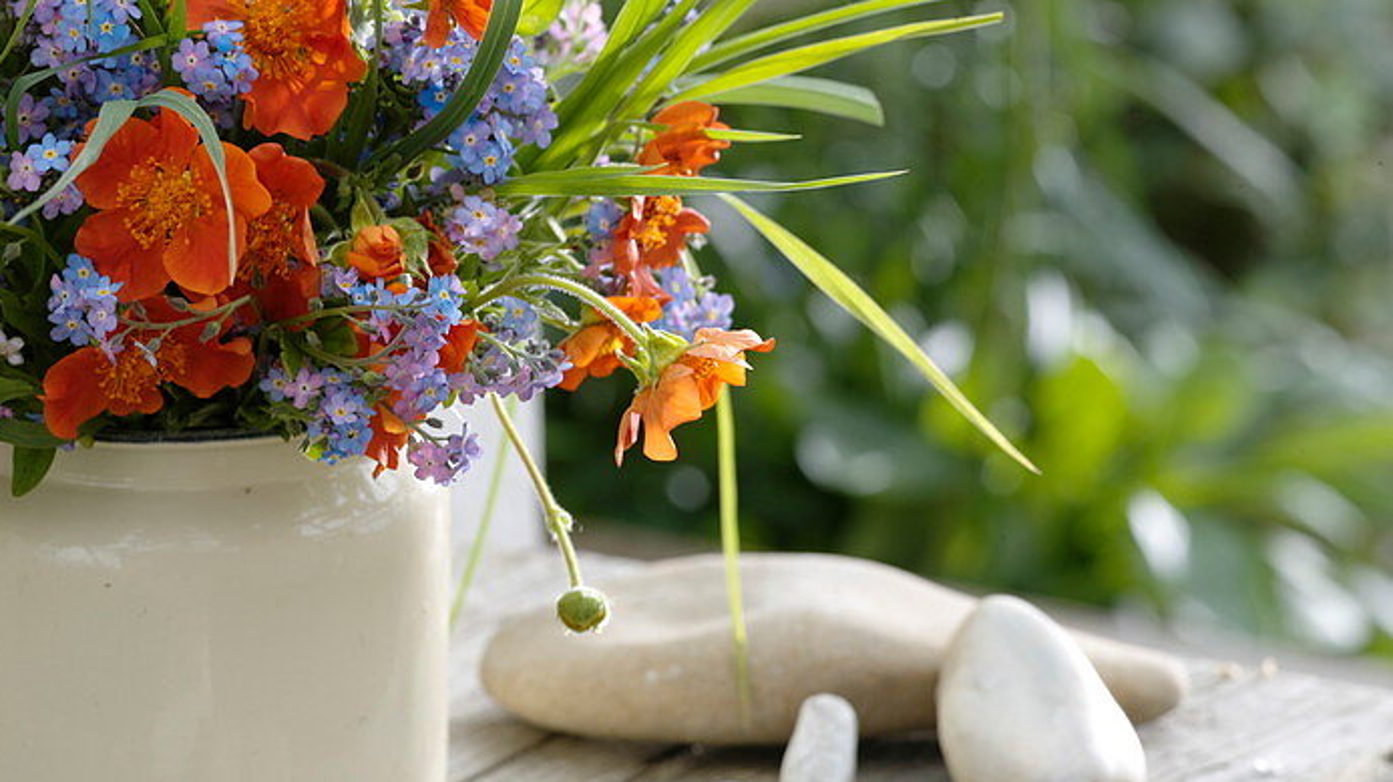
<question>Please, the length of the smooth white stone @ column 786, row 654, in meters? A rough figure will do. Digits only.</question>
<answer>0.18</answer>
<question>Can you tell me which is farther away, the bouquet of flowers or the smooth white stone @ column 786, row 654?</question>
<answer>smooth white stone</answer>
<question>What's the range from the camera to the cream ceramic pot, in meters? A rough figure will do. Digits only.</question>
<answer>0.78</answer>
